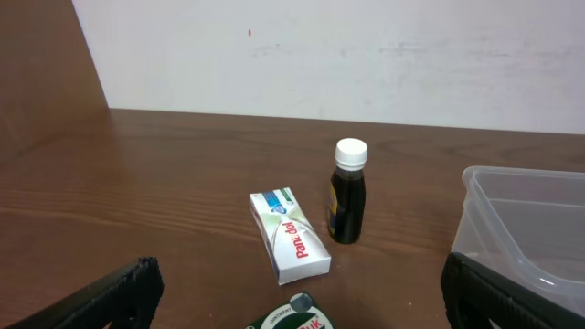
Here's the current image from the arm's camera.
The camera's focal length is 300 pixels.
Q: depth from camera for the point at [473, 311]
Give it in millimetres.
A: 80
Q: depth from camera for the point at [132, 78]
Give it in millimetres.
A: 607
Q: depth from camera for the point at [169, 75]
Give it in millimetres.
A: 591
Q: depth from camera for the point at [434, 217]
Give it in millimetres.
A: 362
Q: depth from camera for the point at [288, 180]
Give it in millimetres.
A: 427
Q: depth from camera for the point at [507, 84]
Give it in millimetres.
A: 513
